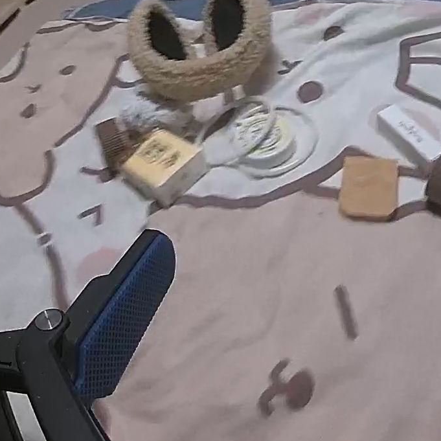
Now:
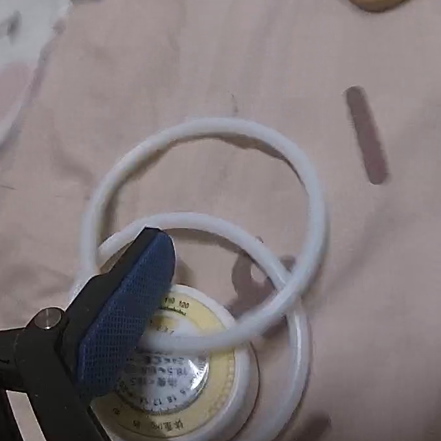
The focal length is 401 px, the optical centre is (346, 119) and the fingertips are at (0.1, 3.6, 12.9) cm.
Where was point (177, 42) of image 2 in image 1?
[234, 253]
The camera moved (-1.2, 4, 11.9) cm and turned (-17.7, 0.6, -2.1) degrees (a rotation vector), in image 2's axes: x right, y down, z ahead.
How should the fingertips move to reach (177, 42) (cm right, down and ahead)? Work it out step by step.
Match in image 1: (234, 253)
Lens distortion: too large to triangulate
Depth ≈ 15.5 cm
Right of the camera ≈ -7.0 cm
Down from the camera ≈ -3.2 cm
From the fingertips = (right, down, depth) - fingertips = (-7.0, -3.2, 15.5) - (0.1, 3.6, 12.9) = (-7.1, -6.8, 2.6) cm
Would closing now pinch that exact spot? no
